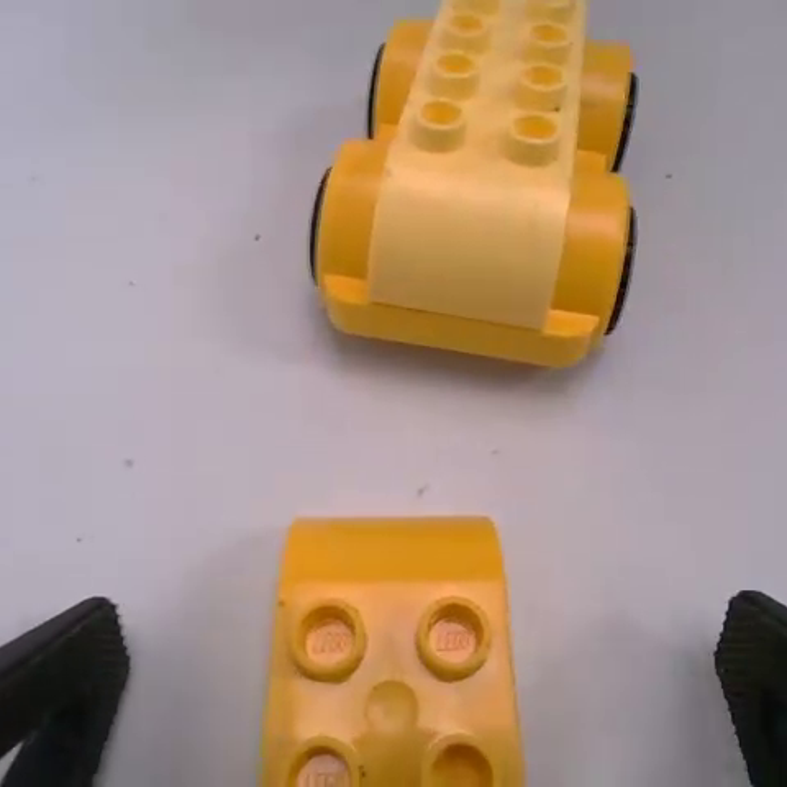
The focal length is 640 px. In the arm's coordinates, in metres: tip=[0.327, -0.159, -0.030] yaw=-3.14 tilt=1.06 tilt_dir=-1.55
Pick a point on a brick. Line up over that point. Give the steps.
Brick: pixel (389, 655)
Spot straight below the gripper: (423, 631)
Gap right in the picture ≈ -0.004 m
Gap up in the picture ≈ -0.005 m
Picture right, in the arm's axes = (cos(yaw), sin(yaw)) = (cos(-3.14), sin(-3.14)) = (-1.000, -0.002)
Picture up, in the arm's axes = (-sin(yaw), cos(yaw)) = (0.002, -1.000)
Move = gap right · picture right + gap up · picture up = -0.004 · (-1.000, -0.002) + (-0.005) · (0.002, -1.000) = (0.004, 0.005) m
New position = tip + move = (0.327, -0.159) + (0.004, 0.005) = (0.331, -0.154) m
Length of the move = √(0.004² + 0.005²) = 0.006 m
Already lined up (within 0.02 m)? 0.006 < 0.02, so yes
